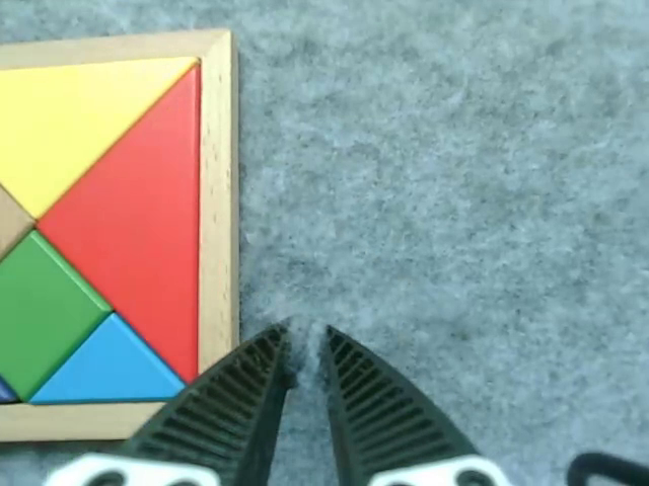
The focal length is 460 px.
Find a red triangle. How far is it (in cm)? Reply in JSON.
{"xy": [125, 225], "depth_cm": 13.5}
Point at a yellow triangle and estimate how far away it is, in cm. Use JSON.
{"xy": [64, 113], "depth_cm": 14.0}
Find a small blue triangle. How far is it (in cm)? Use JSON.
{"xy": [114, 367], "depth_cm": 12.8}
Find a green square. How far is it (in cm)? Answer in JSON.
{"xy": [51, 309], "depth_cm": 13.1}
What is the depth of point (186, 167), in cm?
13.7
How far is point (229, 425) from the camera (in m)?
0.09
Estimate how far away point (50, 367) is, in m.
0.13
